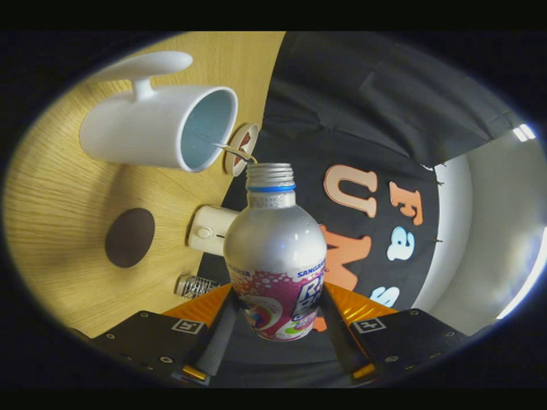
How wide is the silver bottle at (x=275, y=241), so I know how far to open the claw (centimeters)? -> 6.0 centimeters, roughly.
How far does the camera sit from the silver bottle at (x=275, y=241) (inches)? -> The silver bottle at (x=275, y=241) sits about 3.8 inches away.
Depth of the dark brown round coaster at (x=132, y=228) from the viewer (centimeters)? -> Maybe 20.2 centimeters.
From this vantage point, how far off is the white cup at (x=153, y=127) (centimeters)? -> Estimated at 8.7 centimeters.
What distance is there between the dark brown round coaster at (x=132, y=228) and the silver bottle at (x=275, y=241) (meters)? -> Straight line: 0.217 meters.
